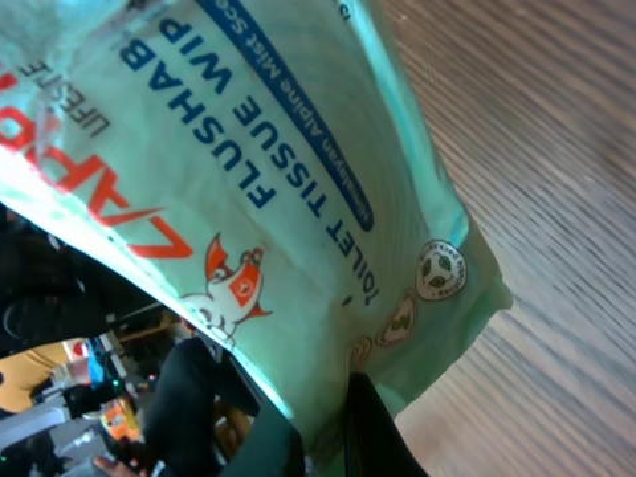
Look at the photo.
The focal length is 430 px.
Query: Report the depth value at point 502,403.
Result: 18 cm
Query: Need the farther of point 418,171 and point 437,391 from the camera.
Result: point 437,391
Query: What's the z-distance of point 616,406 from the camera?
Result: 14 cm
Query: Estimate depth: point 260,361.
Result: 7 cm
Query: Which sits in front relative to the camera, point 247,253 or point 497,216?
Result: point 247,253
Query: Estimate how far point 260,361 lies from point 502,403 in the physical scene.
Result: 15 cm
